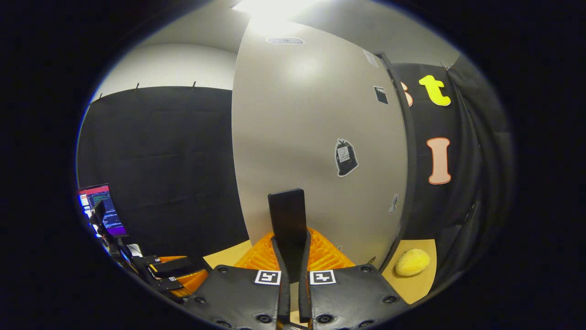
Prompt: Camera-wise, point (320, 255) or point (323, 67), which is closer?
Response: Point (320, 255)

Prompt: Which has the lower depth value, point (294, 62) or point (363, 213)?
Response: Point (294, 62)

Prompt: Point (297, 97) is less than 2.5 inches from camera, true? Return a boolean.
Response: False

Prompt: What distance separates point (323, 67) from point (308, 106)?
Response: ~3.1 inches

